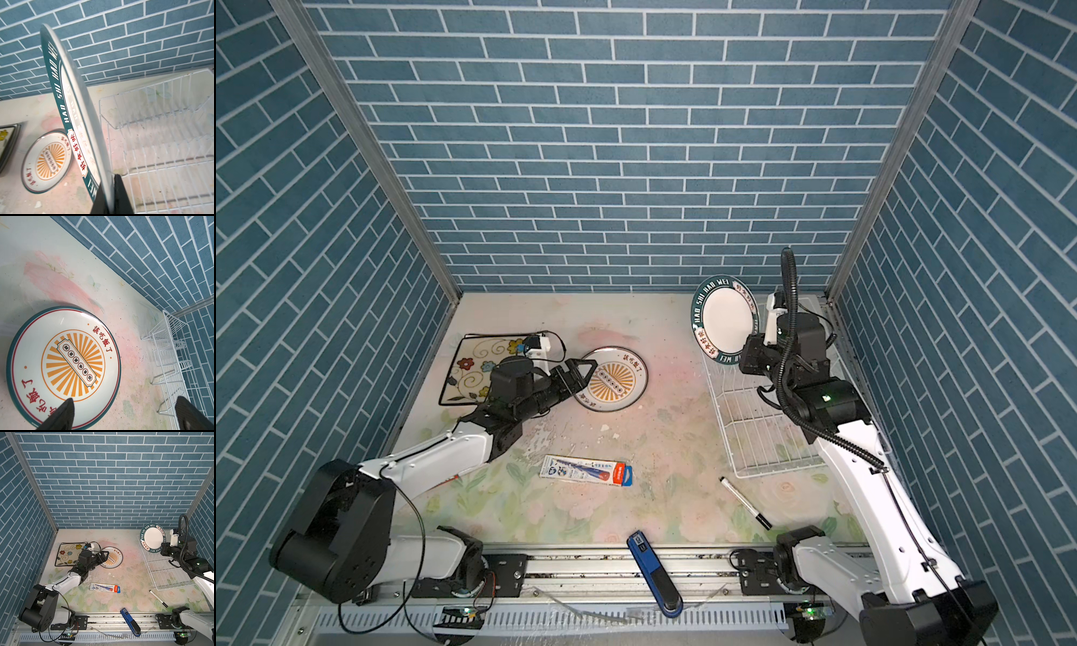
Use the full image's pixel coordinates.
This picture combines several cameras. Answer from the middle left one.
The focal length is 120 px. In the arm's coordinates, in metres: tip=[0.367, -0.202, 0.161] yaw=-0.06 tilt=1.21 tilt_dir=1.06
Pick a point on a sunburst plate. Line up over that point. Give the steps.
Sunburst plate: at (64, 364)
Where the gripper would land: (49, 406)
Offset right in the image ≈ 0.008 m
Offset up in the image ≈ 0.062 m
Image right, in the arm's axes = (cos(yaw), sin(yaw)) = (cos(-0.06), sin(-0.06)) = (0.998, -0.060)
Image up, in the arm's axes = (-sin(yaw), cos(yaw)) = (0.060, 0.998)
Move = offset right * image right + offset up * image up = 0.008 * (0.998, -0.060) + 0.062 * (0.060, 0.998) = (0.012, 0.061) m
New position = tip + move = (0.367, -0.202) + (0.012, 0.061) = (0.379, -0.141) m
Length of the move = sqrt(0.012^2 + 0.061^2) = 0.062 m
Lined up to begin with (within 0.02 m)? 0.062 >= 0.02, so no
